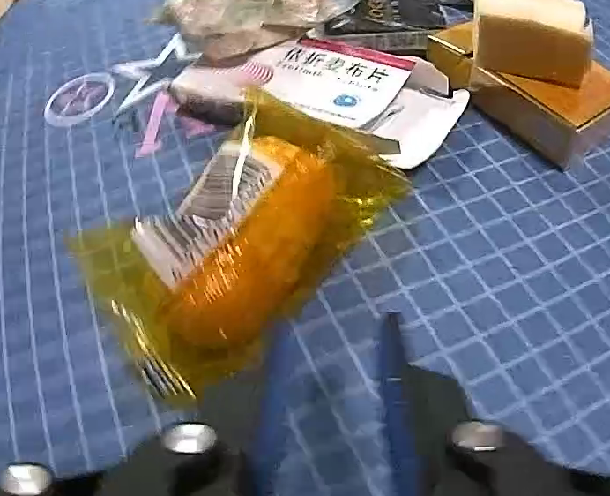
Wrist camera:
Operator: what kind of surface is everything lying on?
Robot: a blue surface with white grid lines
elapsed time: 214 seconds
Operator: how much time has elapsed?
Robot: 214 seconds have elapsed.
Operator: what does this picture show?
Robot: a gripper is reaching toward a packaged snack in a yellow see-through wrapper, with some boxes and other packaging behind it.
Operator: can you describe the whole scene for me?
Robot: a bread-like item in a clear yellow wrapper lies in the middle, with the dark jaws of a gripper at the bottom edge. behind it are a white and pink box with chinese writing, some crumpled packaging, and an orange-brown box with a pale yellow block on top. everything sits on a blue surface with a white grid and a few star designs.
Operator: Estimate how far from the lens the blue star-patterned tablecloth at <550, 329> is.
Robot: 16.2 cm
